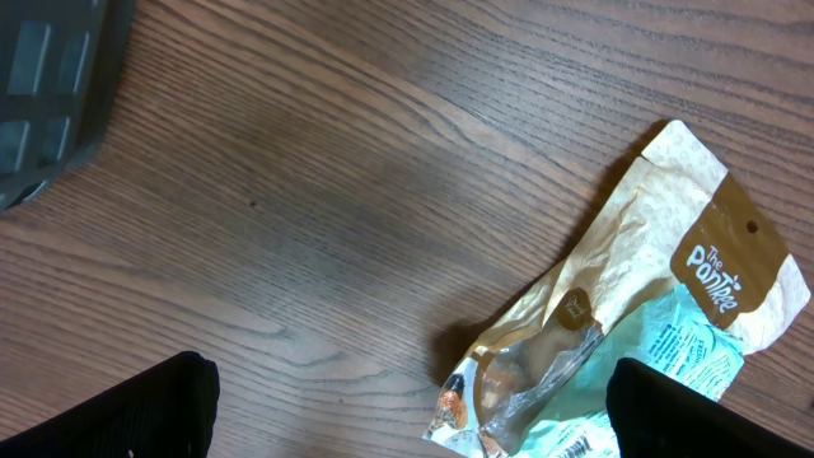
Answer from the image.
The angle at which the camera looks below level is 74 degrees.
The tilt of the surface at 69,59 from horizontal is 87 degrees.
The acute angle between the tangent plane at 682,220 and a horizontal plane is 22 degrees.
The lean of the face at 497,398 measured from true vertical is 53 degrees.
